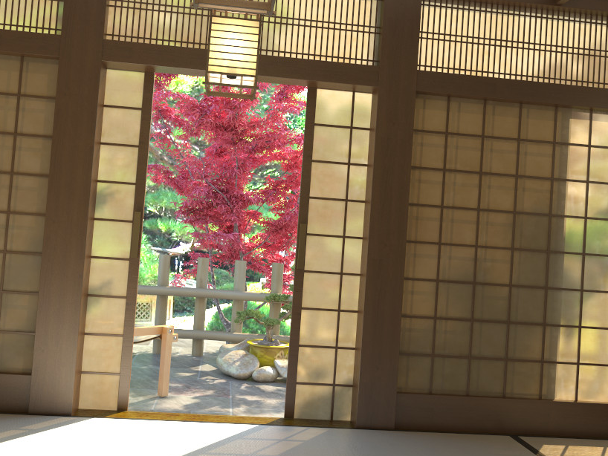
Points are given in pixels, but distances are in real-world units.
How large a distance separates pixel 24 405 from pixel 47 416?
0.63ft

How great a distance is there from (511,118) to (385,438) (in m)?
2.29

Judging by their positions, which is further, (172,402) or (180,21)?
(172,402)

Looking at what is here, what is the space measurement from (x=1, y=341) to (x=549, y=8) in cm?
424

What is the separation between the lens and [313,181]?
176 inches

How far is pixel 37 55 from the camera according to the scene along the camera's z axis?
409 cm

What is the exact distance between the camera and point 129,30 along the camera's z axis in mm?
4227

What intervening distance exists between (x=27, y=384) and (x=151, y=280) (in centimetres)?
620

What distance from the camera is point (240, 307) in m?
6.98

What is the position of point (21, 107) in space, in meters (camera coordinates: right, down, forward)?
(-1.80, -0.77, 4.14)

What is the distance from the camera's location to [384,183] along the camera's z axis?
14.2 feet

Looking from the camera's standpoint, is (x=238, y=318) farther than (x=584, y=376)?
Yes

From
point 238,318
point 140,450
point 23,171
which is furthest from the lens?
point 238,318

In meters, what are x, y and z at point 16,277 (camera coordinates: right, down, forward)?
(-1.81, 0.31, 4.13)

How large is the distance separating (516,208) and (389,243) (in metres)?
0.95

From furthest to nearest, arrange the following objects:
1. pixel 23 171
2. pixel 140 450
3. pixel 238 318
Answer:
pixel 238 318 → pixel 23 171 → pixel 140 450

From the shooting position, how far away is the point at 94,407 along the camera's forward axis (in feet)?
14.1

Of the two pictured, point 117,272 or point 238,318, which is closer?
point 117,272

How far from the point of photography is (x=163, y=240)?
1031 cm

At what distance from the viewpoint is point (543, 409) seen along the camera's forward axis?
4.48 metres

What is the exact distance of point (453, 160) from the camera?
447cm

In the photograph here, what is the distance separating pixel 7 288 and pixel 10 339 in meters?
0.32

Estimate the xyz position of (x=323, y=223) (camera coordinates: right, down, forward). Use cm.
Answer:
(13, -3, 448)
